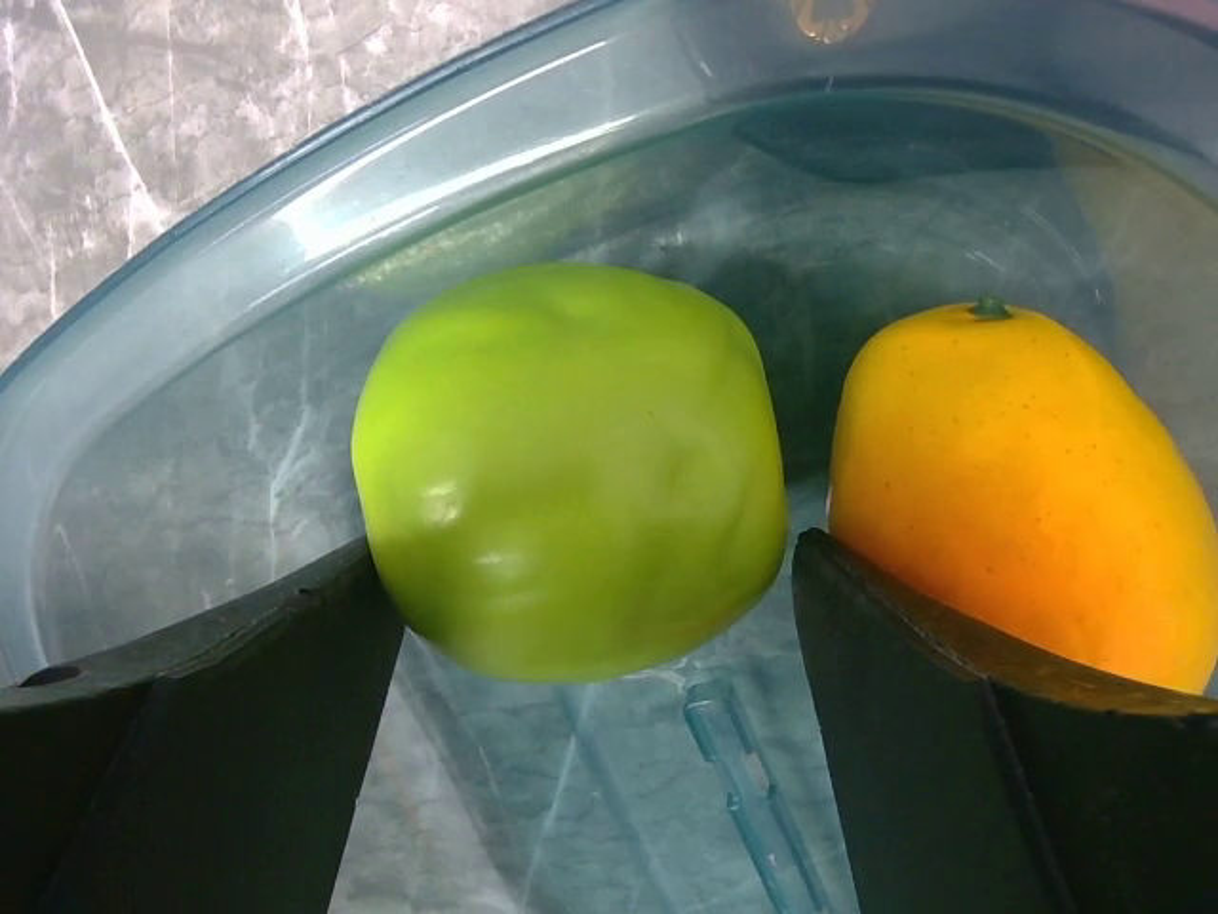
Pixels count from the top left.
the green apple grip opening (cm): 6.6
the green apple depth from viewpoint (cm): 10.6
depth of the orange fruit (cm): 10.7
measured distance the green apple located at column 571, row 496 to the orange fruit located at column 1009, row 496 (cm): 6.3
